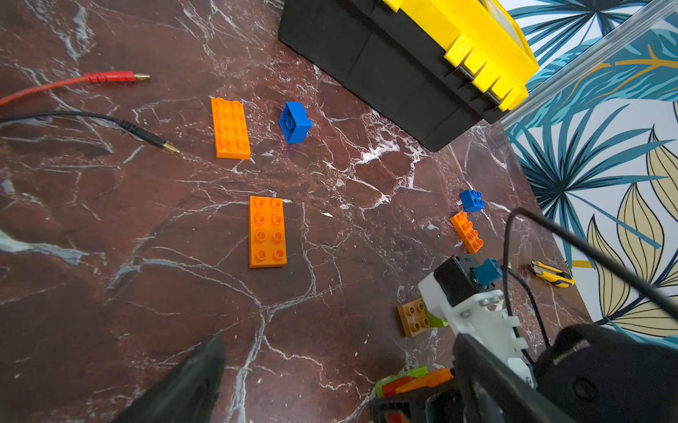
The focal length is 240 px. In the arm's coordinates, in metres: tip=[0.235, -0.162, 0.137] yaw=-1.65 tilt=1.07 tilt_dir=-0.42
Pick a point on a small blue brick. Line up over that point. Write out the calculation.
Small blue brick: at (295, 122)
Where the gripper would land: (254, 348)
Error right in the picture ≈ 0.001 m
Error up in the picture ≈ 0.209 m
Picture right, in the arm's axes = (cos(yaw), sin(yaw)) = (cos(-1.65), sin(-1.65)) = (-0.079, -0.997)
Picture up, in the arm's axes = (-sin(yaw), cos(yaw)) = (0.997, -0.079)
Move = error right * picture right + error up * picture up = 0.001 * (-0.079, -0.997) + 0.209 * (0.997, -0.079) = (0.208, -0.018) m
Target = tip + move = (0.235, -0.162) + (0.208, -0.018) = (0.443, -0.180) m
Distance to move = sqrt(0.208^2 + (-0.018)^2) = 0.209 m
Lined up to begin with (within 0.02 m)? 0.209 >= 0.02, so no
